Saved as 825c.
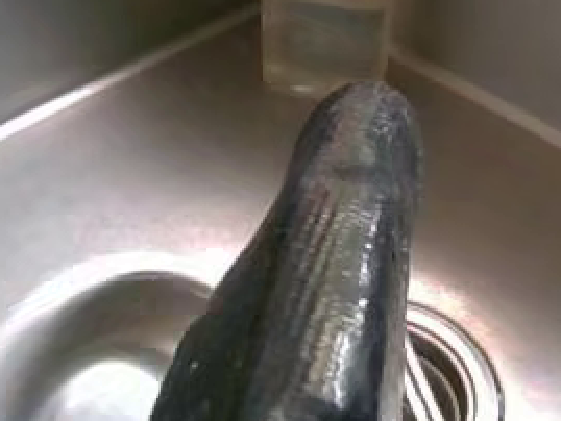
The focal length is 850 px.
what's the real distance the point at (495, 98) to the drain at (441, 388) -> Around 8.3 inches.
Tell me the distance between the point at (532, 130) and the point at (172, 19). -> Around 9.6 inches.
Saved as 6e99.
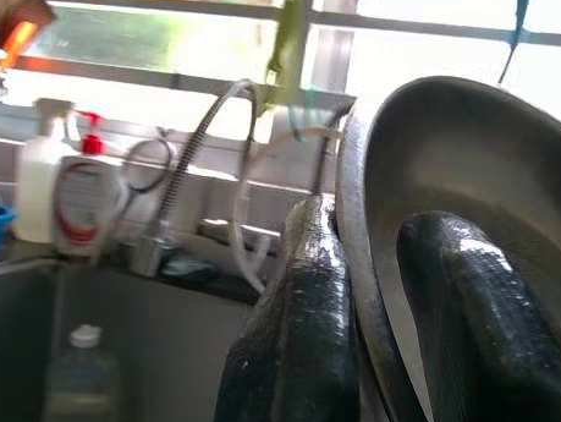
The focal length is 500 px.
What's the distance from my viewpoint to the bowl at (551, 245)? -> Around 7.6 inches.
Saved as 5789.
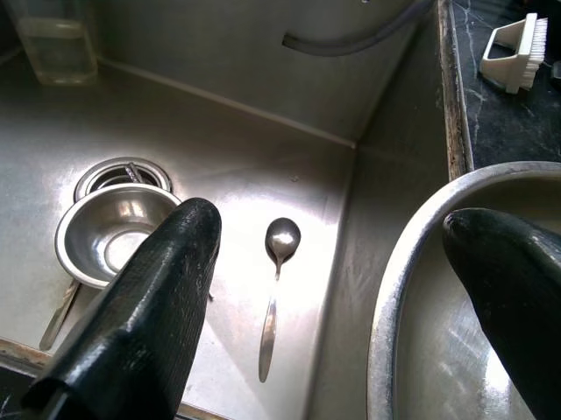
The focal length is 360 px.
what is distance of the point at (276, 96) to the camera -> Around 20.1 inches.
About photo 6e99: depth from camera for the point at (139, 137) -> Around 28.0 inches.
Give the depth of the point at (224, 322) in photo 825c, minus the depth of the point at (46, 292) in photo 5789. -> -10.8 inches.
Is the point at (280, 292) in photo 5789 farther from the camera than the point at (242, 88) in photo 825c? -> No.
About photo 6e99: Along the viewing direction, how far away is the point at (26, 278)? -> Around 24.4 inches.
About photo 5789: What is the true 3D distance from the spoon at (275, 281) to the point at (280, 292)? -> Around 0.5 inches.
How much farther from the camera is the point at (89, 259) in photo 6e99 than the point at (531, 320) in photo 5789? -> 23.3 inches.
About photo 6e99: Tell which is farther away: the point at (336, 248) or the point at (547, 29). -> The point at (547, 29).
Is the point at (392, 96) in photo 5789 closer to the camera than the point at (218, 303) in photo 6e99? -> Yes.
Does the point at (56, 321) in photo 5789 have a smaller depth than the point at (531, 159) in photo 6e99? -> No.
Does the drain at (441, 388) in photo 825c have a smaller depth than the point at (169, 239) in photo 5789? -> No.
